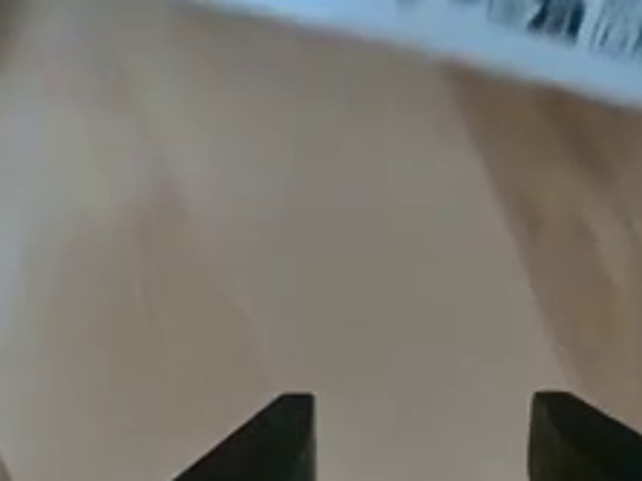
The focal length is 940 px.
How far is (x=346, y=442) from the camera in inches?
5.74

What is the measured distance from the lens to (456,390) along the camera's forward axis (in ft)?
0.47

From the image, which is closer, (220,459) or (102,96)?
(220,459)

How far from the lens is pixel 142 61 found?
0.468ft

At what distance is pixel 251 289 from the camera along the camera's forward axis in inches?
5.69

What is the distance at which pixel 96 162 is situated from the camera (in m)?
0.14

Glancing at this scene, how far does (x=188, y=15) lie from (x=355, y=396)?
0.06 metres

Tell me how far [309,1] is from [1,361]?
73 mm

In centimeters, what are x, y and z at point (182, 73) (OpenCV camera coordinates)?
(-2.1, -2.5, 14.2)

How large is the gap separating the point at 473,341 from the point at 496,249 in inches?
0.58

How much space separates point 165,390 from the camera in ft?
0.48

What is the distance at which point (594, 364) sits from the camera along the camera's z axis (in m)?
0.14

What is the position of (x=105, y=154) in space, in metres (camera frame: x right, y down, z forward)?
(-0.033, -0.013, 0.144)

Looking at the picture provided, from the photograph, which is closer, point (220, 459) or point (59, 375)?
point (220, 459)

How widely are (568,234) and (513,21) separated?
3.6 cm

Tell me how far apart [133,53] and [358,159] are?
37 millimetres

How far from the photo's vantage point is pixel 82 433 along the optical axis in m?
0.15

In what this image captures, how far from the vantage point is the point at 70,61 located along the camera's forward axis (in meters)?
0.14

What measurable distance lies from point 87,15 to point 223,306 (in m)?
0.05

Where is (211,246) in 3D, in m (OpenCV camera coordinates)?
(-0.017, 0.001, 0.144)
